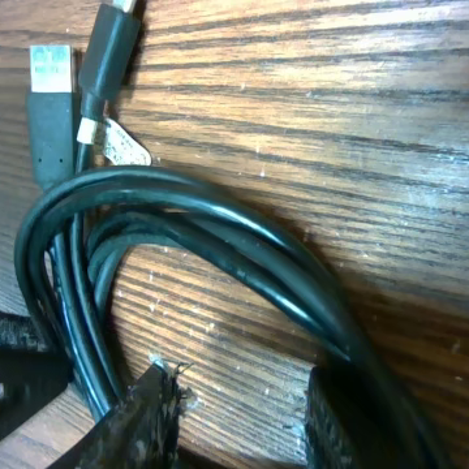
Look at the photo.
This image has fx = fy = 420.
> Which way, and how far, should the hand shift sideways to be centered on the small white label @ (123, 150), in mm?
34 millimetres left, more or less.
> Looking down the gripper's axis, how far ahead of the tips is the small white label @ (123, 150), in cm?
4.1 centimetres in the pointing direction.
